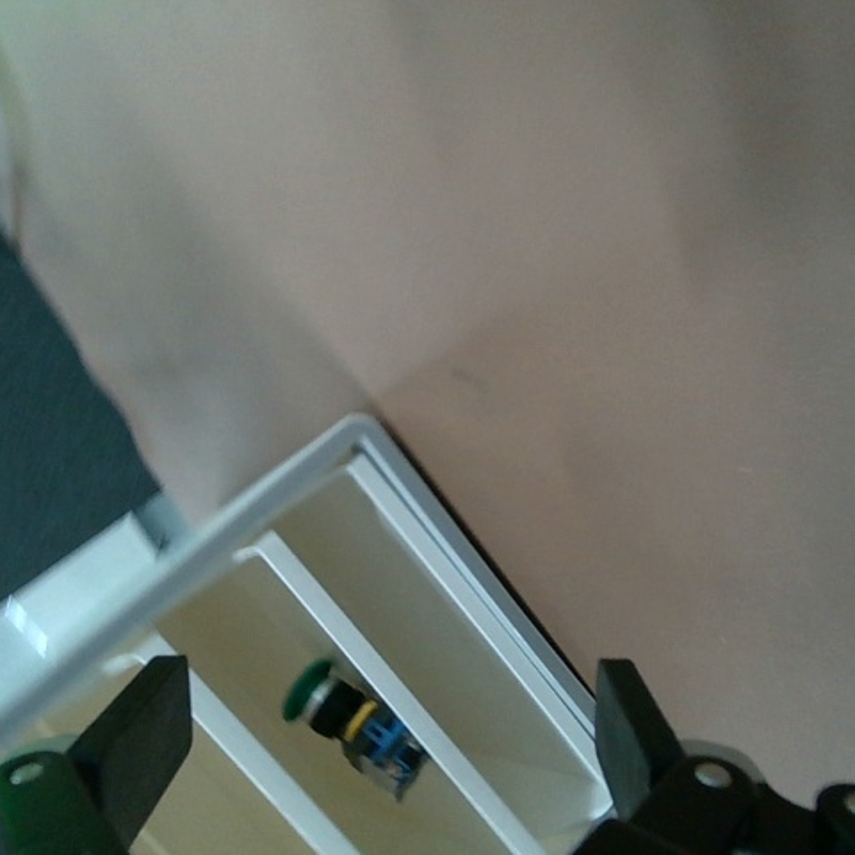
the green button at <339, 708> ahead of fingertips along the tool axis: 0.179 m
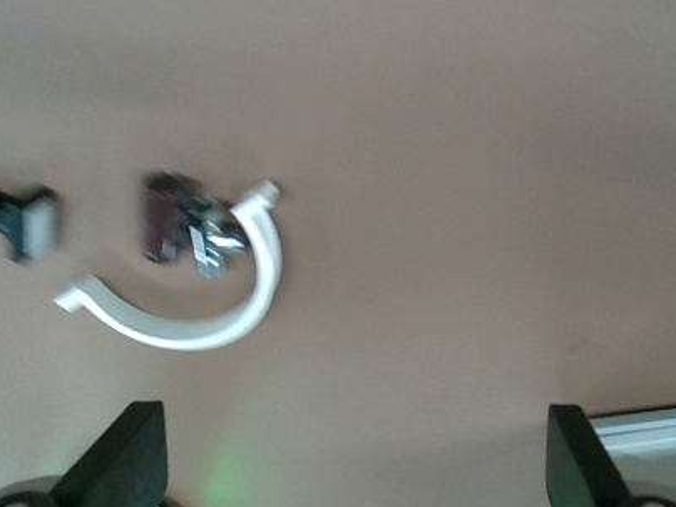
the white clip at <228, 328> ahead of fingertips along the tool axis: 0.338 m
